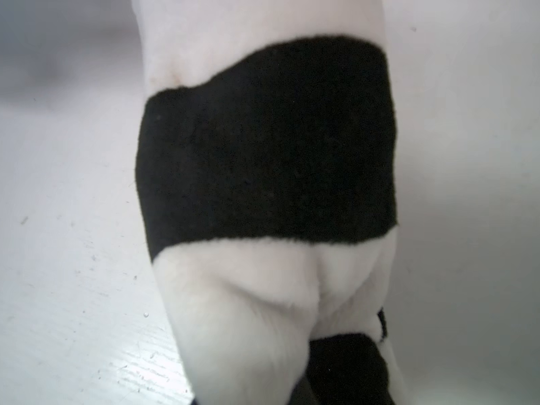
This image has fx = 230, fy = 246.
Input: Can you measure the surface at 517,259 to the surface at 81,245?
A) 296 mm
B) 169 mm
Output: A
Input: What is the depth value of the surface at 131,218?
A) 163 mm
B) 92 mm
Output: A
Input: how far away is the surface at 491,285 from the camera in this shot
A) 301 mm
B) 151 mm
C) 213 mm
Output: B
